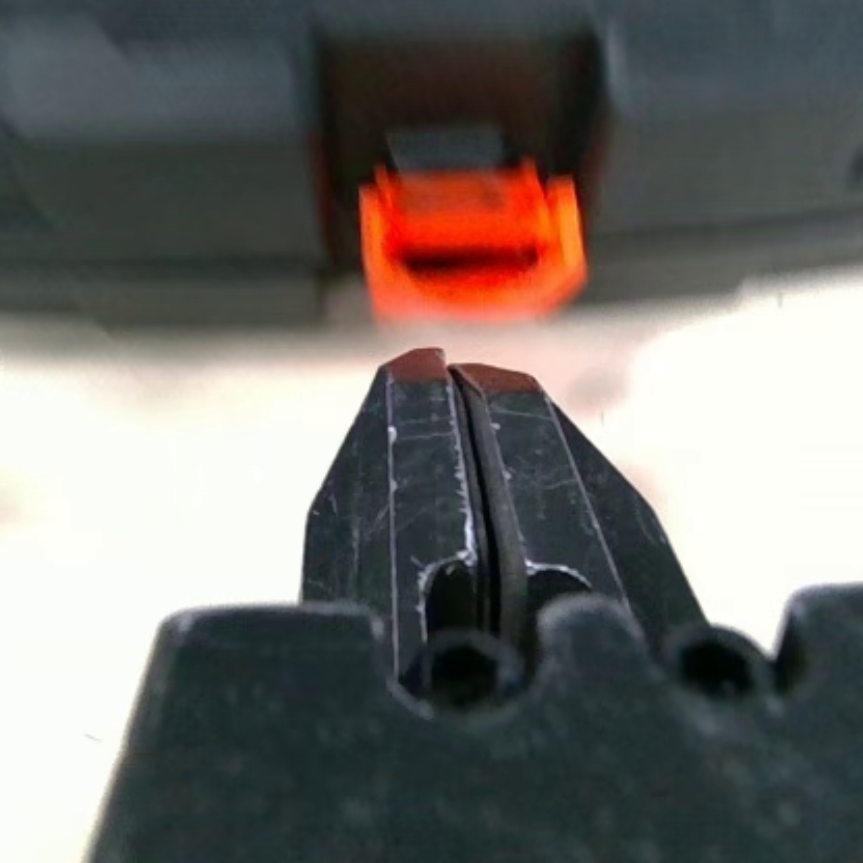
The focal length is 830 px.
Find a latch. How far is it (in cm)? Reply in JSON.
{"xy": [474, 241], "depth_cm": 11.5}
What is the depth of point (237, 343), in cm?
15.7
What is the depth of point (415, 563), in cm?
6.2
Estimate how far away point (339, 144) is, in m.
0.11
